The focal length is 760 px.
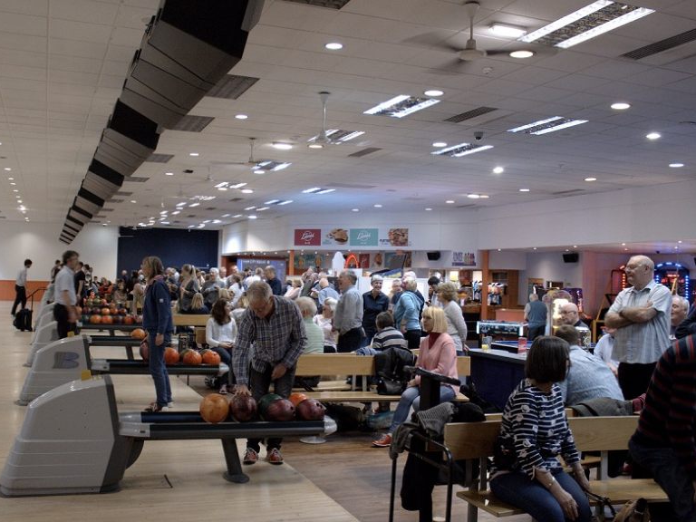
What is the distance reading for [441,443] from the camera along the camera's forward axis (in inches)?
158

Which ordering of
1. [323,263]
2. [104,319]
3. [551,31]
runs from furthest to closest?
[323,263], [104,319], [551,31]

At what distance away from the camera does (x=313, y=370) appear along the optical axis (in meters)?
7.59

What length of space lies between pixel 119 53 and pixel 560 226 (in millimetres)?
13351

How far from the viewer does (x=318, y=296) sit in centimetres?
1260

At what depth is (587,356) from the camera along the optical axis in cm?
526

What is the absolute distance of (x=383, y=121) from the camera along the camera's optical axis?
1068cm

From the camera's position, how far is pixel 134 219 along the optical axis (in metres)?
31.5

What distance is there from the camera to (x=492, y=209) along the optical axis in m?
21.4

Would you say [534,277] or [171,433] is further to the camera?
[534,277]

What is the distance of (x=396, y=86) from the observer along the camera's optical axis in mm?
8710

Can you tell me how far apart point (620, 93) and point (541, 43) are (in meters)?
2.07

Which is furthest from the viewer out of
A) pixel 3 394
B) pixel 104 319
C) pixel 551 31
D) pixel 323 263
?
pixel 323 263

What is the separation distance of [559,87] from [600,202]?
9.40 meters

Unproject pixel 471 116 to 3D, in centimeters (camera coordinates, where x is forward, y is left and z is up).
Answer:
(1016, -162, 190)

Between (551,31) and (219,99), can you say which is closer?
(551,31)

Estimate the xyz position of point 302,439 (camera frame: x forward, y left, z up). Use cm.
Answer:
(698, 42, -164)

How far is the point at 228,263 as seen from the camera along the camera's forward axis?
3670 centimetres

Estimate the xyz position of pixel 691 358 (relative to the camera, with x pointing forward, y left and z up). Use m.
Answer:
(3.34, -1.46, -0.42)

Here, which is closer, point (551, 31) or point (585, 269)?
point (551, 31)

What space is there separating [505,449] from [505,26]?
4.20 m

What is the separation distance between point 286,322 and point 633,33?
395 cm

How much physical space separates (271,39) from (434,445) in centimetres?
446
